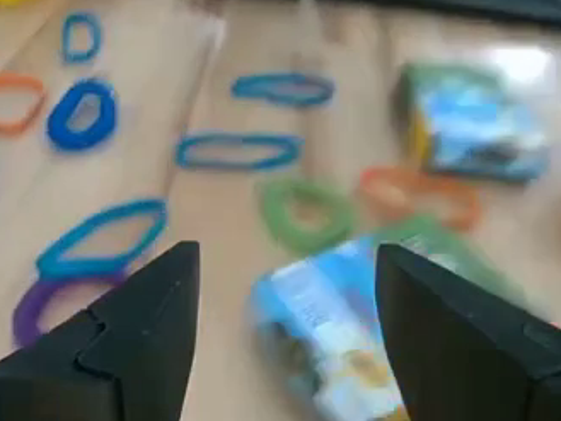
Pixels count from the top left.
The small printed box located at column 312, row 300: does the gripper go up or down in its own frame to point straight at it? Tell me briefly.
You'd move down.
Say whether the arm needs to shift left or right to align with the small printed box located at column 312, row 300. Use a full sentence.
To bring the tool in line with the small printed box located at column 312, row 300, nudge it right.
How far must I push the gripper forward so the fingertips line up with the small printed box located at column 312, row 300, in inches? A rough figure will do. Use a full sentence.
For the fingertips to be even with the small printed box located at column 312, row 300, the arm must advance 4 in.
